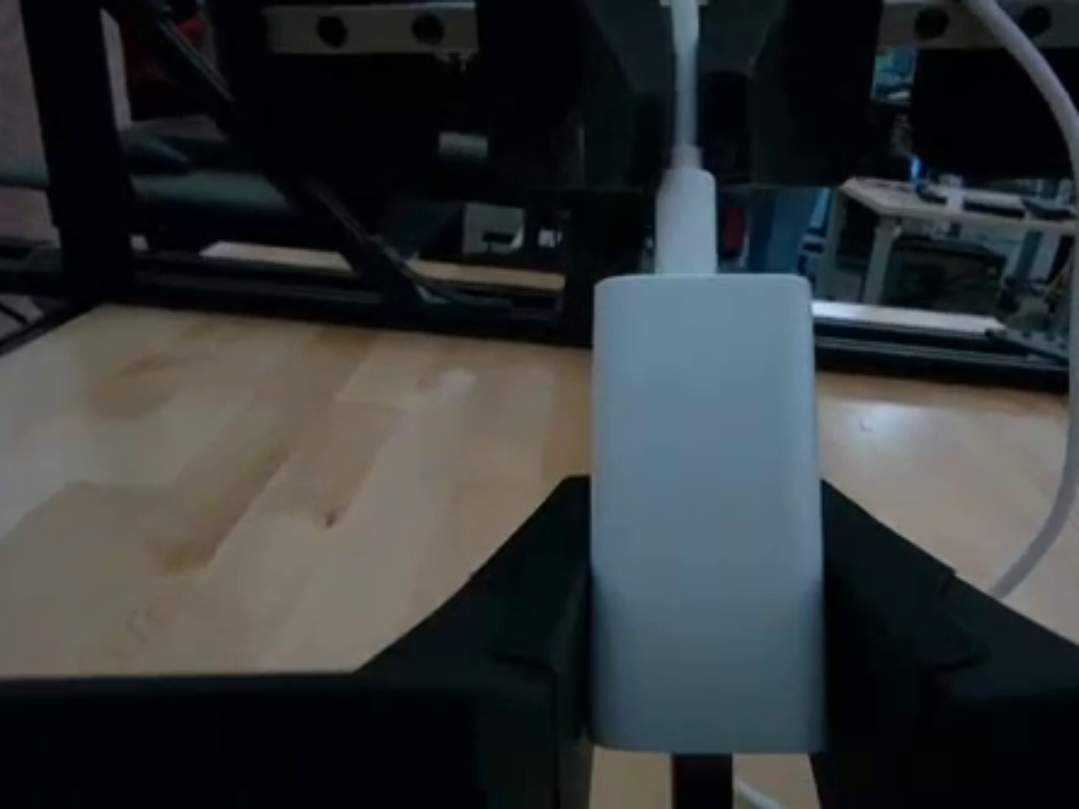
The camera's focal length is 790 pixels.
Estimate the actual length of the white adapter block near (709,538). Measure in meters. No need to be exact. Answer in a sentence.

The length of the white adapter block near (709,538) is about 0.05 meters.

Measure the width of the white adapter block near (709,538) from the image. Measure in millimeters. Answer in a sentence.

The span of the white adapter block near (709,538) from edge to edge is 23 millimeters.

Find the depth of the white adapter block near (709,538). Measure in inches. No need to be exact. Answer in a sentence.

The camera is separated from the white adapter block near (709,538) by 3 inches.

